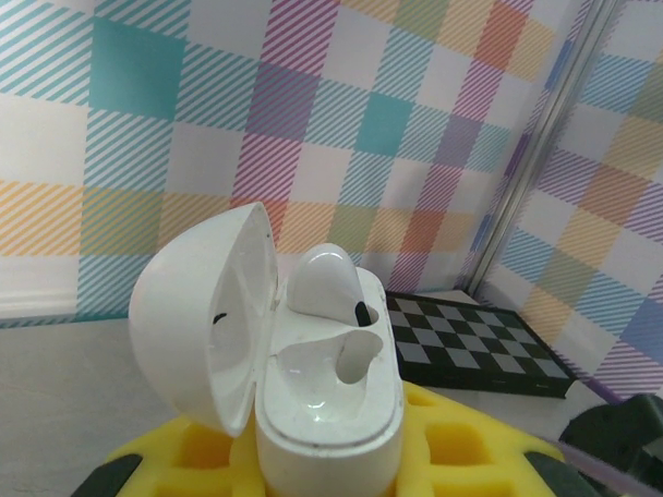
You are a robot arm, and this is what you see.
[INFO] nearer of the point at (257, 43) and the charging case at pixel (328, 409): The charging case at pixel (328, 409)
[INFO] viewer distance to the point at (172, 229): 55.0 centimeters
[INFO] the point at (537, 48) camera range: 74.6 centimeters
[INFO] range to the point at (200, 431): 6.8 centimeters
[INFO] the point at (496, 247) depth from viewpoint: 93.0 centimeters
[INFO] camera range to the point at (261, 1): 47.8 centimeters
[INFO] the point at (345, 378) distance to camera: 6.9 centimeters
